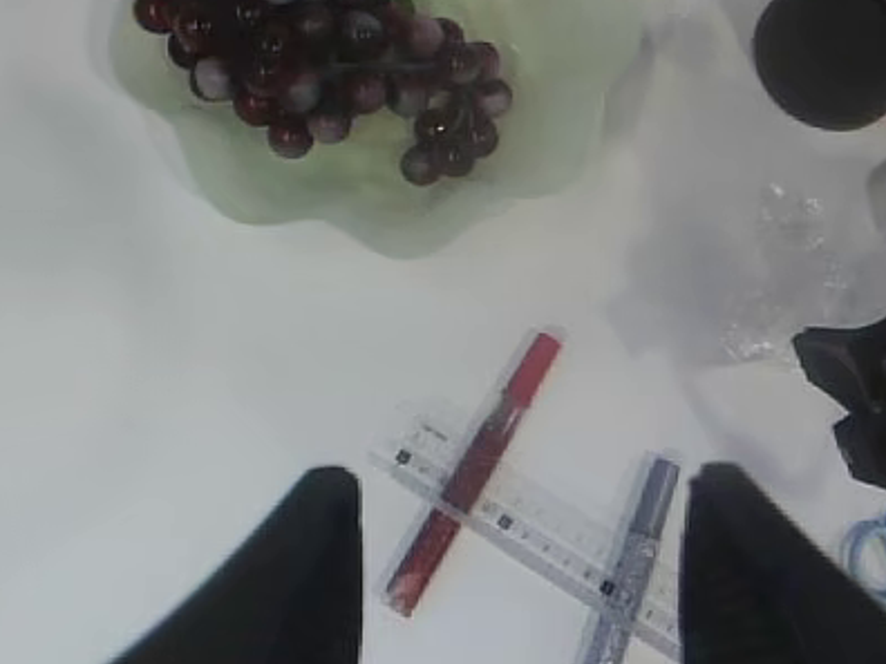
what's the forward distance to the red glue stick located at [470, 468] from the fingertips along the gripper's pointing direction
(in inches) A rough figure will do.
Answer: 12
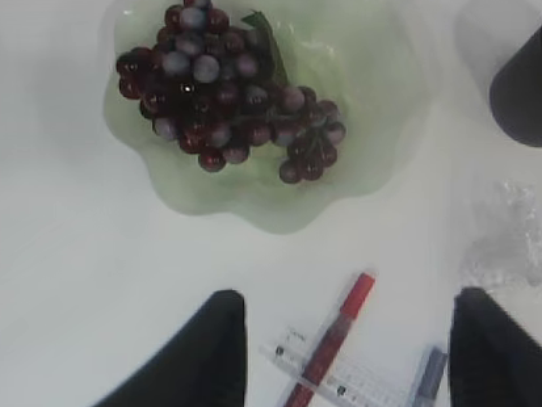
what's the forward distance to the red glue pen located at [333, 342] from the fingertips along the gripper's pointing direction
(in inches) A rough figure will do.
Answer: 11
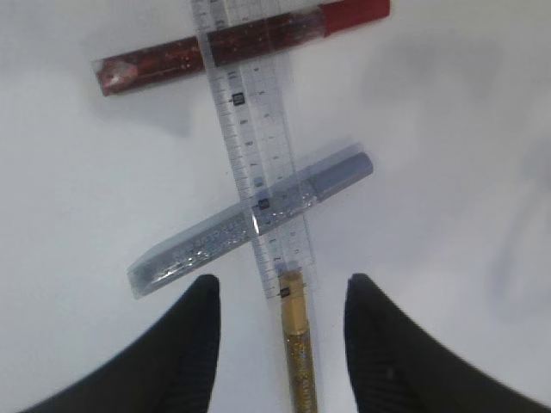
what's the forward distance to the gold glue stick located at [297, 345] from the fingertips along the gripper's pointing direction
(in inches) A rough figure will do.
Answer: 3
